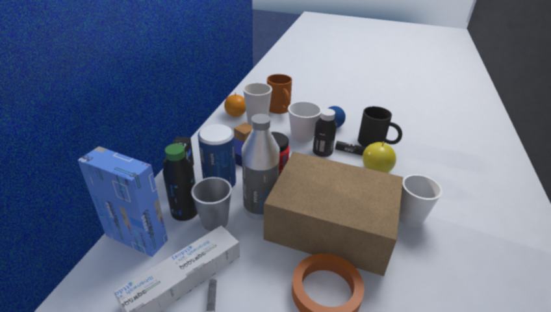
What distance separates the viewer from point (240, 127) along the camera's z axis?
0.824m

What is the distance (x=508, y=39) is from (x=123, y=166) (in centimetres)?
117.5

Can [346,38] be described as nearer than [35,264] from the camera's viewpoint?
No

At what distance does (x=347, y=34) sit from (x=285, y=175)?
3.665ft

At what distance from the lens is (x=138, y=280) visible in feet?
1.616

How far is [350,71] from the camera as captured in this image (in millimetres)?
1201

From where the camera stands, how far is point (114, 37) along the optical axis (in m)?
0.937

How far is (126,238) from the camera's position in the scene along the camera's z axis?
57.3cm

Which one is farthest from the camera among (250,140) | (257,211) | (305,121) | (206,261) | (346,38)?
(346,38)

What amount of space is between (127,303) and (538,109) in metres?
0.931

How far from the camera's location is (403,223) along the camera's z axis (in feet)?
2.113

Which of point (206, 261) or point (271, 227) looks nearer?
point (206, 261)

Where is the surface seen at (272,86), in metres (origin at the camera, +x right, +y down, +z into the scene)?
(-0.008, -0.178, 0.913)

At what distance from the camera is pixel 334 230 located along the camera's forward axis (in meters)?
0.533

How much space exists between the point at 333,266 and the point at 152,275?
26.8cm

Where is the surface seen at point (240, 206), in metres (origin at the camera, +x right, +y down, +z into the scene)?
(-0.067, 0.095, 0.668)

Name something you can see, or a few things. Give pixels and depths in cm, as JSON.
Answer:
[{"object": "cup", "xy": [301, 123], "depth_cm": 80.6}, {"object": "box", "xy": [125, 199], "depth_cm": 50.6}]

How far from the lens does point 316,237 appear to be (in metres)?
0.556
